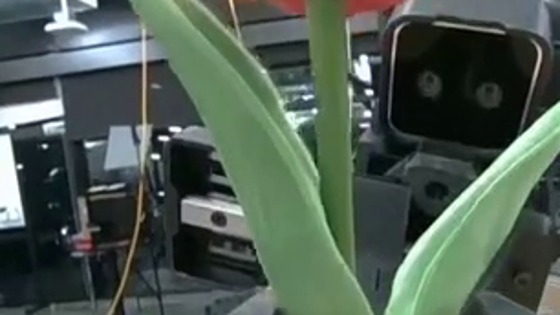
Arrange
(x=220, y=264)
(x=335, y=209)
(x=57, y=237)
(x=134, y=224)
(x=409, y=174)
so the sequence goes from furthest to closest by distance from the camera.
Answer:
(x=57, y=237) > (x=134, y=224) > (x=220, y=264) > (x=409, y=174) > (x=335, y=209)

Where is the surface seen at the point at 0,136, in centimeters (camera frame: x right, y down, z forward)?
(-223.5, -15.5, 495.6)

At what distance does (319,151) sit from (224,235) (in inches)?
4.78

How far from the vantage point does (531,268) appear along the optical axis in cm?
16.3

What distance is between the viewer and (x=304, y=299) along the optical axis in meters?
0.10

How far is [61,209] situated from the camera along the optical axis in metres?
4.89

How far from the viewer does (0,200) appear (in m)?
4.95

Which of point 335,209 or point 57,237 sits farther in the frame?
point 57,237

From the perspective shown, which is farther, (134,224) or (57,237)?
(57,237)

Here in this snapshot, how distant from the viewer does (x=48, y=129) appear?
4.91 m

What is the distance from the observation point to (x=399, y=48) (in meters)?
0.18

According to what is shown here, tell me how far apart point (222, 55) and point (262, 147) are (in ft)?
0.05

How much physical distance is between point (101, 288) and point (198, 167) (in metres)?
4.83

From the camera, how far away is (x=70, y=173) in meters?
4.87

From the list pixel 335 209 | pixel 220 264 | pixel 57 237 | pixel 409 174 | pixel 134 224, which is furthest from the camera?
pixel 57 237

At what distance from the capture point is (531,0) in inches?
7.31

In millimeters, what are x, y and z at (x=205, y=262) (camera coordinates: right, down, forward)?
(-27, 39, 216)

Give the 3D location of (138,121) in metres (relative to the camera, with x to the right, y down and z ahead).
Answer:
(-1.099, -0.266, 4.776)

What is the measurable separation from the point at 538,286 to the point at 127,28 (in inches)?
193.25

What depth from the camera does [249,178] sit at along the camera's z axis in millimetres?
91

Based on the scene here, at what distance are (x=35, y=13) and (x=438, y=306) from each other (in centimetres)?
509.2

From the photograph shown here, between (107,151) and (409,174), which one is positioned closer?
(409,174)

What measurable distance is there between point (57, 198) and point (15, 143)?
55.8 cm
